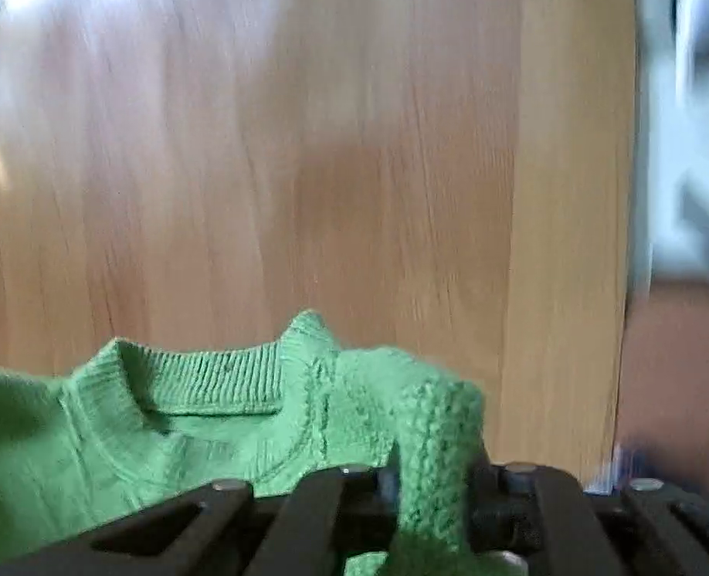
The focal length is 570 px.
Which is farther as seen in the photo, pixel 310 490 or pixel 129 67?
pixel 129 67

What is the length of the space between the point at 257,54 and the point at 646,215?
0.388m

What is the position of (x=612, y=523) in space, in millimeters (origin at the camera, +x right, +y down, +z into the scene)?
(38, 36, 77)

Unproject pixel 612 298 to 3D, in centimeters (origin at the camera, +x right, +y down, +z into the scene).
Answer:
(21.0, 0.8, 44.7)

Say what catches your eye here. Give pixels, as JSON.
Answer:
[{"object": "sweater", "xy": [62, 452]}]

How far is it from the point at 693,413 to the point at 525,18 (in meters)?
0.362

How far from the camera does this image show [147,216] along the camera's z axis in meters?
0.618

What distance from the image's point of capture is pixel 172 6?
0.563 m

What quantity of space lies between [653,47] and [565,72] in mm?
81

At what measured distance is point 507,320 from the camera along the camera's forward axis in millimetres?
487

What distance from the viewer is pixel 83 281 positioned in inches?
26.53

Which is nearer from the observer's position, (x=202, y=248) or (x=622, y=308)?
(x=622, y=308)

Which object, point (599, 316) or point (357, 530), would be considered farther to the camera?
point (599, 316)

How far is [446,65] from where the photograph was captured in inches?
18.57

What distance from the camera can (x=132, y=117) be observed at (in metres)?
0.605

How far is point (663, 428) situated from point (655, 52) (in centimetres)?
31.6

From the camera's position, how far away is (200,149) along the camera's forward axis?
57.7cm

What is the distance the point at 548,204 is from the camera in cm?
45.8
